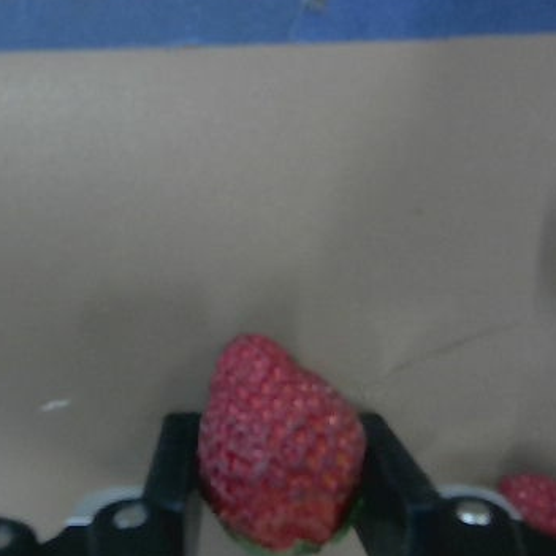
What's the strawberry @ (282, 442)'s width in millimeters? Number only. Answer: 28
